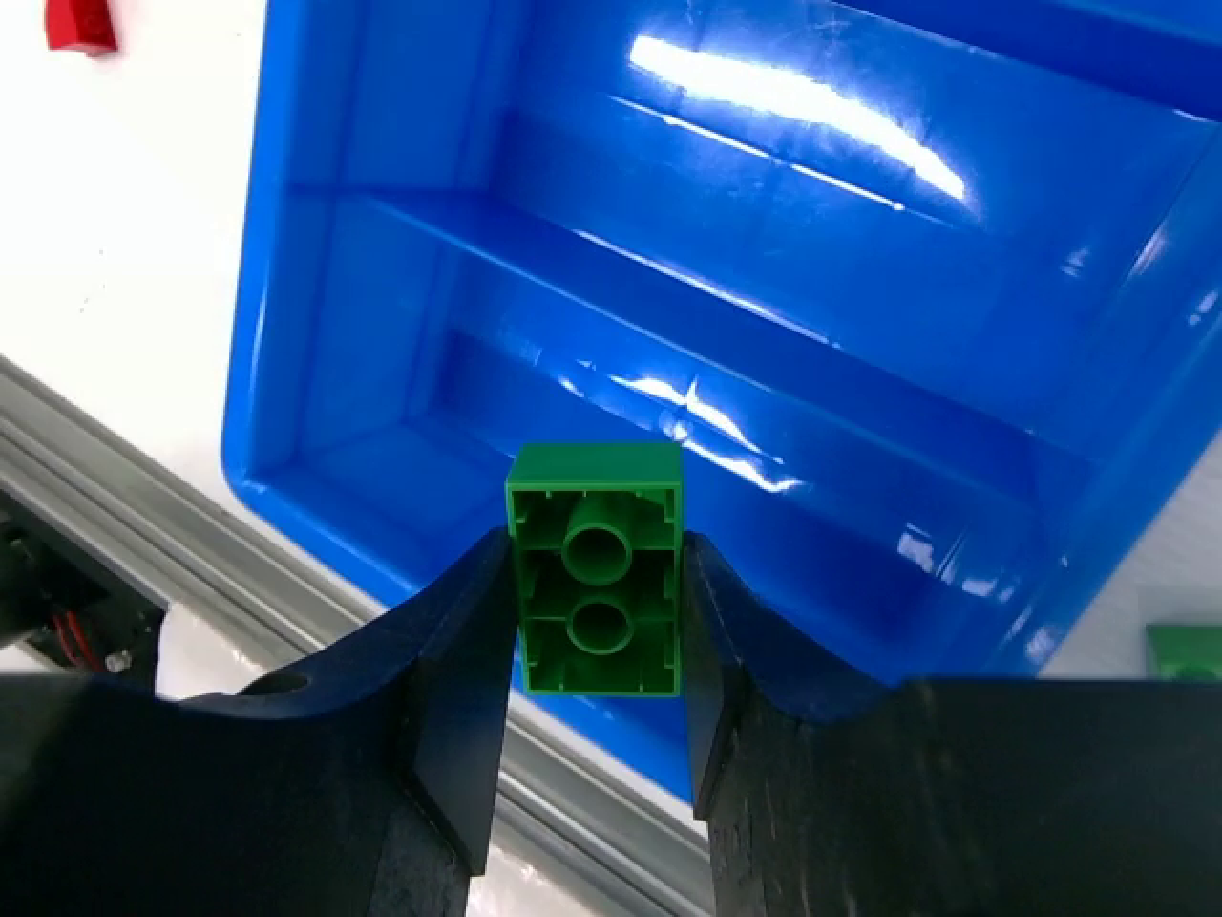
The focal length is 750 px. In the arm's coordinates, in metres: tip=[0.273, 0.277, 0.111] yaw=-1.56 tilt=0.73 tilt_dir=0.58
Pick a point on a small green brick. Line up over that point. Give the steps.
Small green brick: at (1186, 650)
Going straight down, the gripper lands at: (598, 549)
Error right in the image: about 0.121 m
Error up in the image: about -0.041 m
Image right, in the arm's axes = (cos(yaw), sin(yaw)) = (cos(-1.56), sin(-1.56)) = (0.011, -1.000)
Image up, in the arm's axes = (-sin(yaw), cos(yaw)) = (1.000, 0.011)
Move = error right * image right + error up * image up = 0.121 * (0.011, -1.000) + (-0.041) * (1.000, 0.011) = (-0.040, -0.121) m
New position = tip + move = (0.273, 0.277) + (-0.040, -0.121) = (0.233, 0.156) m
Distance to move = sqrt((-0.040)^2 + (-0.121)^2) = 0.127 m
Lined up before moving (within 0.02 m)? 0.127 >= 0.02, so no
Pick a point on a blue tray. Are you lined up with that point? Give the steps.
Blue tray: at (881, 262)
Going straight down, the gripper lands at: (598, 549)
Error right in the image: about 0.037 m
Error up in the image: about 0.055 m
Image right, in the arm's axes = (cos(yaw), sin(yaw)) = (cos(-1.56), sin(-1.56)) = (0.011, -1.000)
Image up, in the arm's axes = (-sin(yaw), cos(yaw)) = (1.000, 0.011)
Move = error right * image right + error up * image up = 0.037 * (0.011, -1.000) + 0.055 * (1.000, 0.011) = (0.055, -0.036) m
New position = tip + move = (0.273, 0.277) + (0.055, -0.036) = (0.328, 0.241) m
Distance to move = sqrt(0.055^2 + (-0.036)^2) = 0.066 m
Lined up (within 0.02 m)? 0.066 >= 0.02, so no
